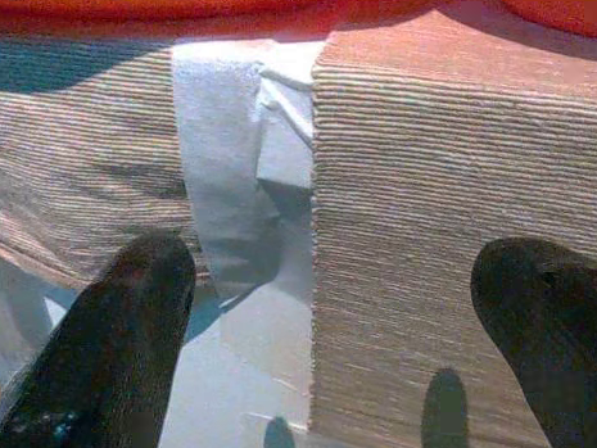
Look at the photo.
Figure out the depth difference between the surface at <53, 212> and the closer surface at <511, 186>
approx. 4.4 cm
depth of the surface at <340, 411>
approx. 19.5 cm
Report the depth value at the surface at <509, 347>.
approx. 9.4 cm
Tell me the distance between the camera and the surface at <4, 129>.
approx. 15.2 cm
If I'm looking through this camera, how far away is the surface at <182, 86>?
approx. 12.9 cm
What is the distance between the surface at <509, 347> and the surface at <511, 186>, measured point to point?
approx. 4.0 cm
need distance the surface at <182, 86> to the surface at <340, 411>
approx. 13.2 cm
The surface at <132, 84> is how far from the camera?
approx. 13.3 cm
